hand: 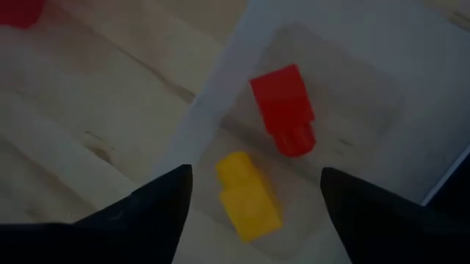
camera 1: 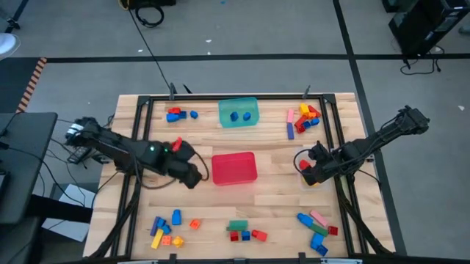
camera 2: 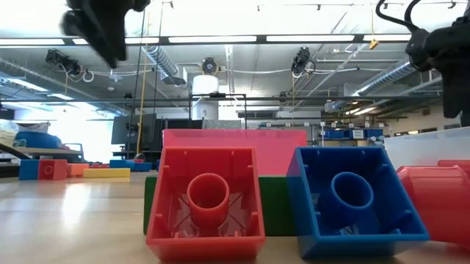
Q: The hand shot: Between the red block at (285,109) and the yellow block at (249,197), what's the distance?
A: 6.4cm
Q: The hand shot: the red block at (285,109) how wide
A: 3.2cm
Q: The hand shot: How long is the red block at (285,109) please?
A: 5.8cm
